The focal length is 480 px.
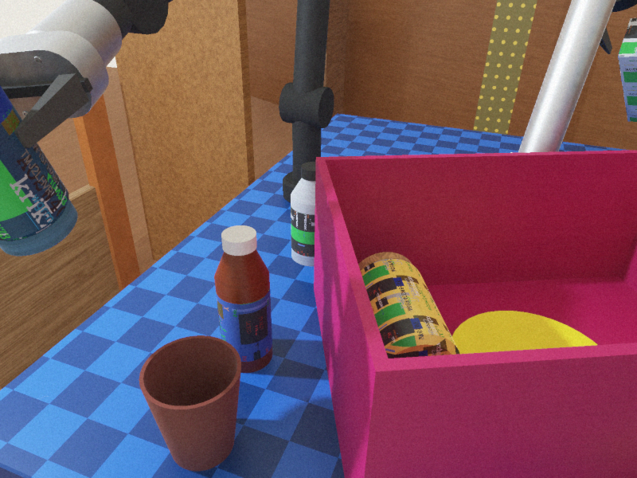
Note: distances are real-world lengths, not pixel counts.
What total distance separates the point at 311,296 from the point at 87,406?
258 mm

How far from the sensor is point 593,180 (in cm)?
54.3

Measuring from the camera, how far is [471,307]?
56.0 centimetres

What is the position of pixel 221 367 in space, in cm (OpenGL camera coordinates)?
(-7.9, -10.5, -39.5)

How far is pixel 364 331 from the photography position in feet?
0.897

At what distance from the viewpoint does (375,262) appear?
0.498 metres

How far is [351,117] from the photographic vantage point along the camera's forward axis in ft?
3.953

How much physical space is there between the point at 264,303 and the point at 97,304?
5.570 feet

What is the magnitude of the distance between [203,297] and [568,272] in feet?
1.483

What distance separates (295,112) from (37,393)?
48.0 centimetres

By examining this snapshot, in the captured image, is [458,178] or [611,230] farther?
[611,230]

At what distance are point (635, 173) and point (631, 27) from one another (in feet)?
1.081

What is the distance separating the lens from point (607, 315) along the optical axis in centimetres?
55.2

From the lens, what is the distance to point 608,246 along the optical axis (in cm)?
59.4

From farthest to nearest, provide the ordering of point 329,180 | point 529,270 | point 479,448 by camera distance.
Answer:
point 529,270 → point 329,180 → point 479,448

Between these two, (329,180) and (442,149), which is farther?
(442,149)

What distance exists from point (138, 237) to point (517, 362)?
7.817 ft

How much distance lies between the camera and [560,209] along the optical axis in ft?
1.833

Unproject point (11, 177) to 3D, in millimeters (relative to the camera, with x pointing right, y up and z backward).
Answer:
(-189, 38, -298)

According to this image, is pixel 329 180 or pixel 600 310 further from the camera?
pixel 600 310

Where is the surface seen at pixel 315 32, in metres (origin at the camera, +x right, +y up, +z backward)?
(-0.004, 0.287, -0.672)

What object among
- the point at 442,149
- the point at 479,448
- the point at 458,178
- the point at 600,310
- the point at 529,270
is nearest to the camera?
the point at 479,448

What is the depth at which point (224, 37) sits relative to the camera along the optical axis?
1.598 meters
